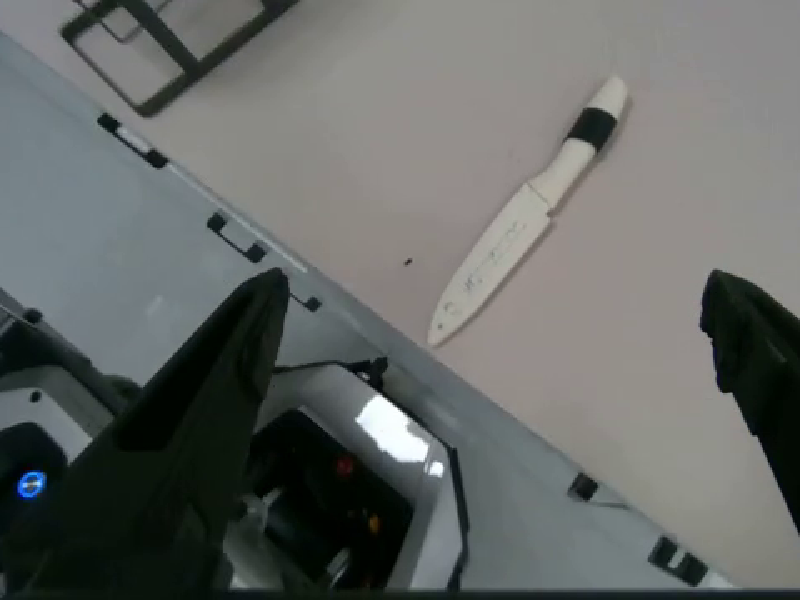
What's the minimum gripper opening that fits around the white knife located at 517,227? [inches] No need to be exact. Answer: ~1 inch
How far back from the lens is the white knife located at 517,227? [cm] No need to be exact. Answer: ~30 centimetres
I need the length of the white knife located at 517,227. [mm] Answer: ~178 millimetres
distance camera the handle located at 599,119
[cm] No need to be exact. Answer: ~30 centimetres
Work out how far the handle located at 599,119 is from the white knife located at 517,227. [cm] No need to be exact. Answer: ~8 centimetres
